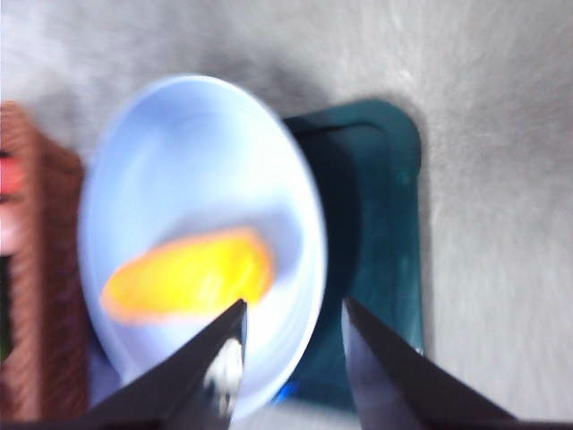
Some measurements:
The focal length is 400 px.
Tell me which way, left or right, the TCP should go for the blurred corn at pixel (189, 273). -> Left
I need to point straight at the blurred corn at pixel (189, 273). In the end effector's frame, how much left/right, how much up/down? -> 5.5 centimetres to the left and 3.4 centimetres down
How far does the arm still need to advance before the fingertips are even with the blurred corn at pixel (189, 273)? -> Roughly 8.2 centimetres
